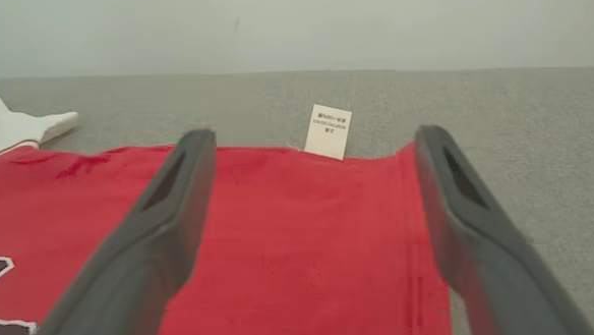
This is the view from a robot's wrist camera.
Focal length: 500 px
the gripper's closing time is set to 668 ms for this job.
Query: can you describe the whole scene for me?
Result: a red piece of fabric is spread out on a grey speckled surface, with a small pale printed tag at its top edge. something white pokes in at the left, and a plain pale area runs across the top. two dark gripper fingers reach in from the bottom, one on each side.
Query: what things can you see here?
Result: red cloth, small printed tag, something white, gripper fingers
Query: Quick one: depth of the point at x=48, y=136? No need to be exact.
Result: 37 cm
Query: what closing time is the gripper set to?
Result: 668 ms
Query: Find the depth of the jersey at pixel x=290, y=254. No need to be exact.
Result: 26 cm
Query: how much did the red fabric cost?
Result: i can't tell its price from a photo.
